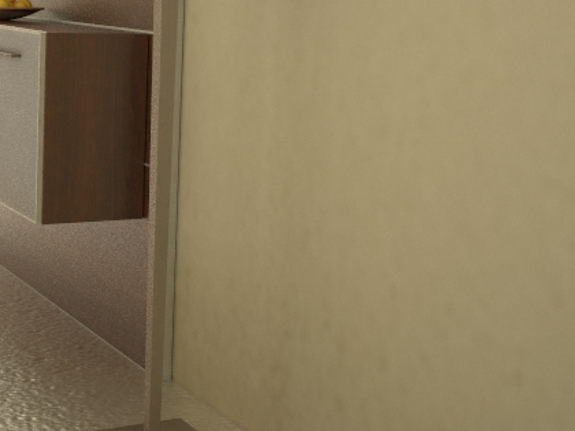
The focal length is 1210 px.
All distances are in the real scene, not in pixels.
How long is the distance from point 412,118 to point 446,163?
15cm

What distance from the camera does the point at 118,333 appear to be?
3964 millimetres

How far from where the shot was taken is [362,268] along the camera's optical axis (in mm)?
2785

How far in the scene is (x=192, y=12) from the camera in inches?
137

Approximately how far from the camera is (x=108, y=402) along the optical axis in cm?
349

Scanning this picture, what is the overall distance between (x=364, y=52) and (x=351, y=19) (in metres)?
0.09

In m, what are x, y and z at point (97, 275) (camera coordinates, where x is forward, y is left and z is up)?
(4.10, 0.64, -0.20)

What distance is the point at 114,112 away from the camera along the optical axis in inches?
143

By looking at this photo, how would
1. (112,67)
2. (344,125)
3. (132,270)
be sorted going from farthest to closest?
(132,270)
(112,67)
(344,125)

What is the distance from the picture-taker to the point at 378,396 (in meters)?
2.76

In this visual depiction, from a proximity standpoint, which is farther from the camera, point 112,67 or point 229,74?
point 112,67

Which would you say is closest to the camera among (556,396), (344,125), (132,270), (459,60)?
(556,396)

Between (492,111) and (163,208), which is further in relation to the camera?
(163,208)

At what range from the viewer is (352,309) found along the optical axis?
2.83 meters

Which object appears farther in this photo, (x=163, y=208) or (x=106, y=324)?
(x=106, y=324)

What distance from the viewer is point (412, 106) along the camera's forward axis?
258 cm

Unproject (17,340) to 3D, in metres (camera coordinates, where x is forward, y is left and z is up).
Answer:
(4.04, 0.89, -0.41)

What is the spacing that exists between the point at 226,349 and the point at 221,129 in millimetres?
608

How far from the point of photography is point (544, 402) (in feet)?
7.51

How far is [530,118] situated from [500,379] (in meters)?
0.51

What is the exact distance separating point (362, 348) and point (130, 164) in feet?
3.90

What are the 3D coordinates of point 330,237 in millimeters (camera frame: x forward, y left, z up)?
(2894, -102, -50)

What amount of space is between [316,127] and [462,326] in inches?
26.5
